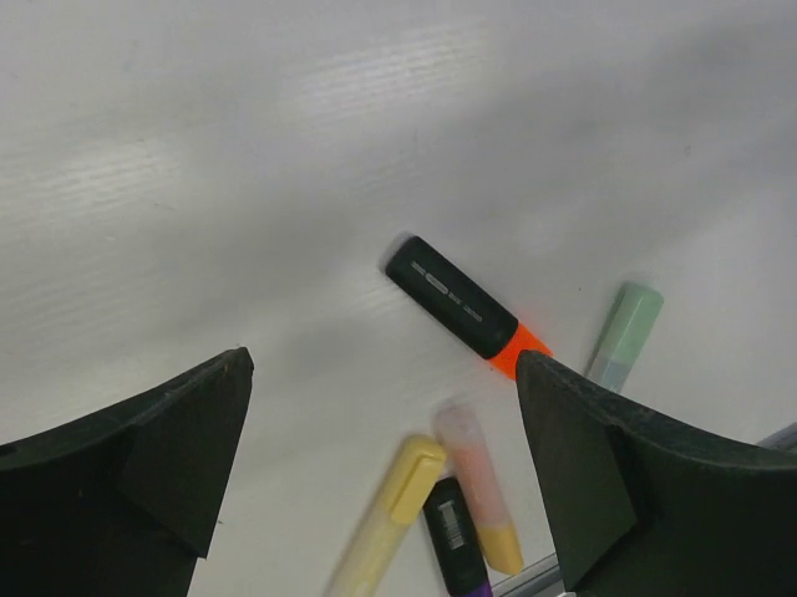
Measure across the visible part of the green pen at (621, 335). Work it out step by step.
True size ~ 2.4 cm
Endpoints: (606, 328), (643, 345)
Size in the image = sqrt((643 - 606)**2 + (345 - 328)**2) = 41 px
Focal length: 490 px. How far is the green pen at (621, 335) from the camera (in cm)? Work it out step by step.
Depth = focal length * true size / size in the image = 490 * 2.4 / 41 = 28.7 cm
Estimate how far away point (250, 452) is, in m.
0.237
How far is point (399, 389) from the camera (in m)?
0.255
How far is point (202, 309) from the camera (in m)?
0.211
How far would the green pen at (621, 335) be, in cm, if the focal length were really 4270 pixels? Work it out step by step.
Depth = focal length * true size / size in the image = 4270 * 2.4 / 41 = 250.0 cm
